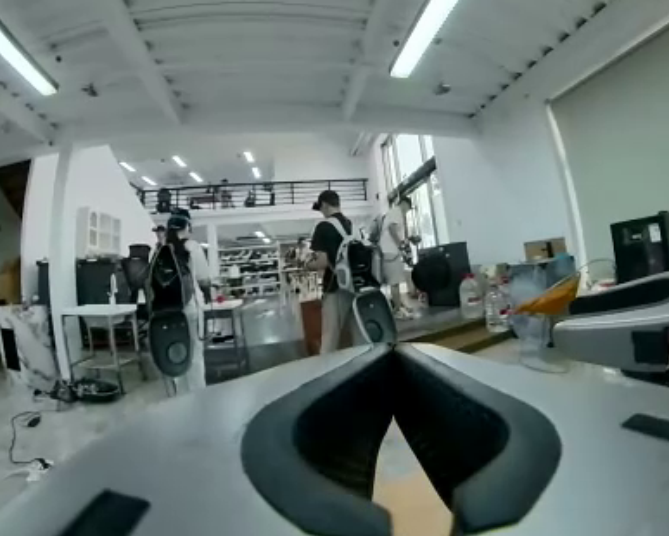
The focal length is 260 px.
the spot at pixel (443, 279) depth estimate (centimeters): 312.0
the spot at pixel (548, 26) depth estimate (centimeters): 110.8
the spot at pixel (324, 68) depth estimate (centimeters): 191.9
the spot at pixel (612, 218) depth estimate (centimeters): 153.5
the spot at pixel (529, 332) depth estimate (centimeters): 202.2
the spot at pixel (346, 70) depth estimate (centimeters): 195.4
